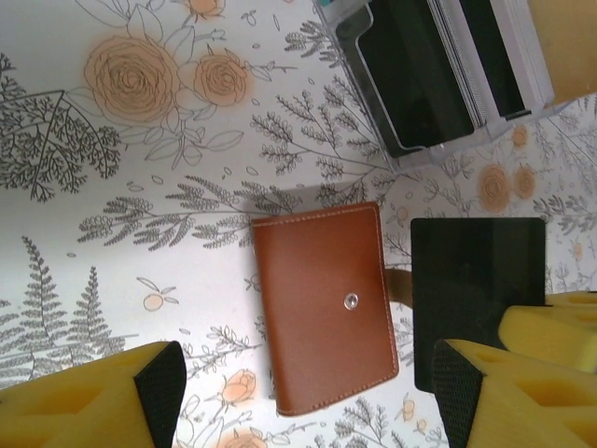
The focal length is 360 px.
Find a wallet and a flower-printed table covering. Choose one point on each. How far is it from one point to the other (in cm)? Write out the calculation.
Wallet: at (320, 259), depth ≈ 19.2 cm
Flower-printed table covering: at (164, 121), depth ≈ 17.3 cm
Gap in the image plane ≈ 10.1 cm
Depth gap = 19.2 − 17.3 = 1.9 cm
Total distance = √(gap in the image plane² + depth gap²) = √(10.1² + 1.9²) = 10.3 cm
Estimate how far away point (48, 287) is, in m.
0.153
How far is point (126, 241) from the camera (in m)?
0.167
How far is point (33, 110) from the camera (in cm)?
14.9
